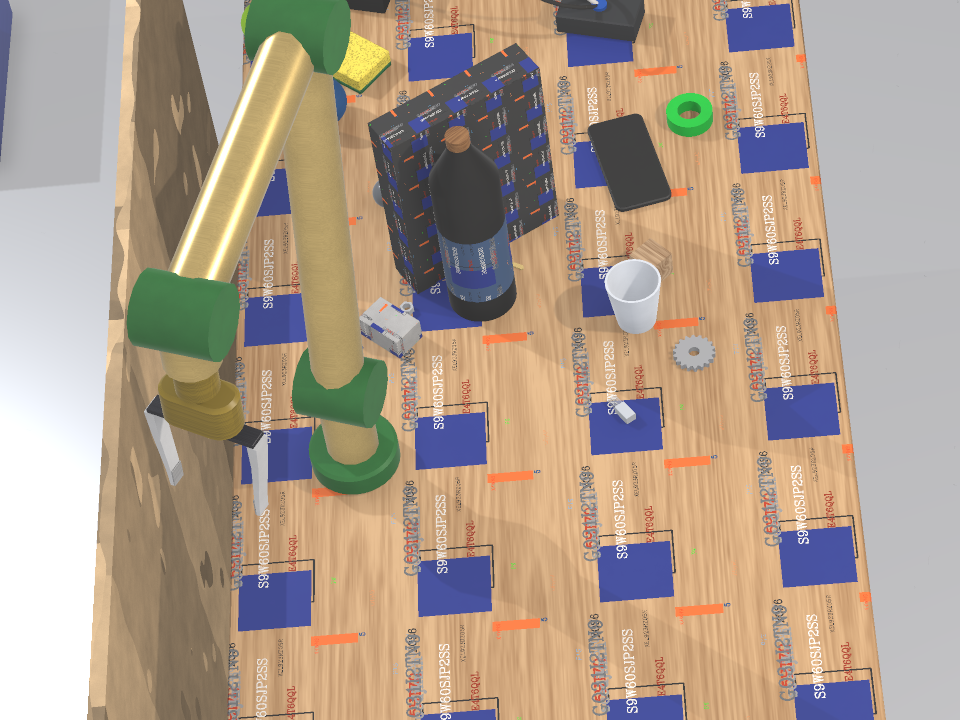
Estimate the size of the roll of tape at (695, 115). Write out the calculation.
True span ≈ 6.1 cm
Edge pixels: (666, 115), (712, 115)
Apparent span = 712 - 666 = 46 px
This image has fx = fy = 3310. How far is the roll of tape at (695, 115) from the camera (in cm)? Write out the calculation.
Depth = focal length · true span / apparent span = 3310 · 6.1 / 46 = 438.9 cm
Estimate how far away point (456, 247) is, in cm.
413.7
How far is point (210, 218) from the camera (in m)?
3.48
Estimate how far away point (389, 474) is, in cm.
409.7
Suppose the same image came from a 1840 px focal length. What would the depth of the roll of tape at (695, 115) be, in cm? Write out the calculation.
Depth = focal length · true span / apparent span = 1840 · 6.1 / 46 = 244.0 cm
